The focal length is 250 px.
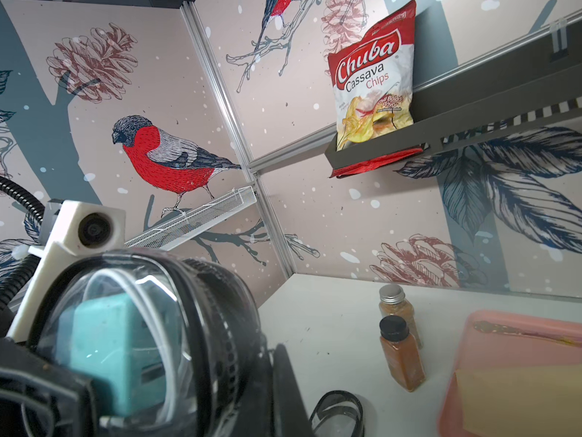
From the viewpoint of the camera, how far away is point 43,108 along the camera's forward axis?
51.7 cm

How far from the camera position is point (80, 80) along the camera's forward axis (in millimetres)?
568

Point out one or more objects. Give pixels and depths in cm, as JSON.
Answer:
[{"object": "teal charger", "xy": [103, 353], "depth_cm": 8.1}]

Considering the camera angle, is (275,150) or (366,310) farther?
(275,150)

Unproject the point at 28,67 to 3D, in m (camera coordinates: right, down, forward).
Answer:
(-0.590, -0.316, 0.503)

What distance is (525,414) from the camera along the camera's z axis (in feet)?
1.132

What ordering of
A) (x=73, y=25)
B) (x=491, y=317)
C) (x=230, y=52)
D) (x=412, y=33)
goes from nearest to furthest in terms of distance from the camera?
1. (x=412, y=33)
2. (x=491, y=317)
3. (x=73, y=25)
4. (x=230, y=52)

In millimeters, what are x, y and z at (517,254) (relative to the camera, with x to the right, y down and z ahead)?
(456, 67, 543)

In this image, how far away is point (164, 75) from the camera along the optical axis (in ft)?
2.352

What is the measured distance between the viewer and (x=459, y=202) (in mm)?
572

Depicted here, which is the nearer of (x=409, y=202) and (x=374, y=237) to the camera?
(x=409, y=202)

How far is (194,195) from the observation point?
76.1 cm

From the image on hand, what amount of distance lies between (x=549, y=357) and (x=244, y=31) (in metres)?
0.931

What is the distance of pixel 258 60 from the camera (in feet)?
2.372

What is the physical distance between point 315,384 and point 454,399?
0.228 metres

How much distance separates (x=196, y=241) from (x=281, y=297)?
13.02 inches

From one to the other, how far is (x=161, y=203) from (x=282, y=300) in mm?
470

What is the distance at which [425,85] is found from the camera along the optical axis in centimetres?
47.7
